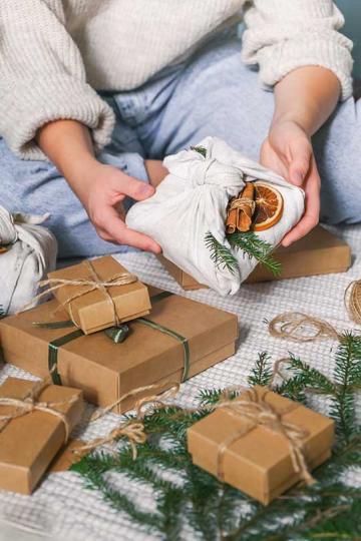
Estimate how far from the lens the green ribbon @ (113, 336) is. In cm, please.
Depth: 123.1 centimetres.
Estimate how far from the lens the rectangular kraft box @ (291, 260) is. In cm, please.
Depth: 149.6 centimetres.
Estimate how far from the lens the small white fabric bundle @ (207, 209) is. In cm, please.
Depth: 126.6 centimetres.
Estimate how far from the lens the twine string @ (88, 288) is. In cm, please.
Depth: 124.9 centimetres.
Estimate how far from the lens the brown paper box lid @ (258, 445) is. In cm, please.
Depth: 104.2 centimetres.
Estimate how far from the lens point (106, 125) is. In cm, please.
Depth: 153.0 centimetres.
